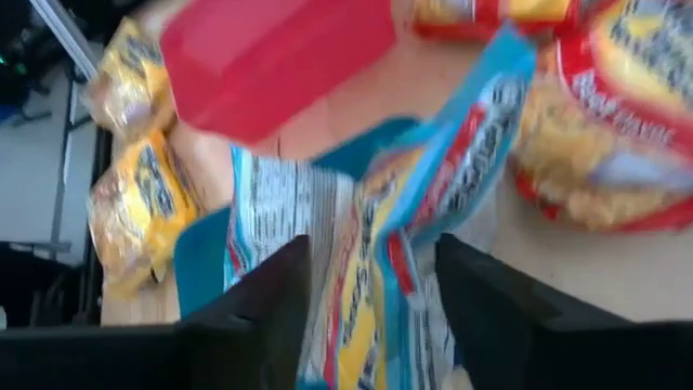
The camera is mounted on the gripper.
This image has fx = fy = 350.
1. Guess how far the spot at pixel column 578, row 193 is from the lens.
15.6 centimetres
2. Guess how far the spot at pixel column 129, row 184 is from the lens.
33.3 centimetres
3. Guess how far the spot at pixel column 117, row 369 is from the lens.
3.4 centimetres
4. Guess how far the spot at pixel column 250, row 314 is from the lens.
6.1 centimetres
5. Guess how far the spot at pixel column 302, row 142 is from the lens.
30.1 centimetres
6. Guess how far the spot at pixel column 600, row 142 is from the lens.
15.9 centimetres
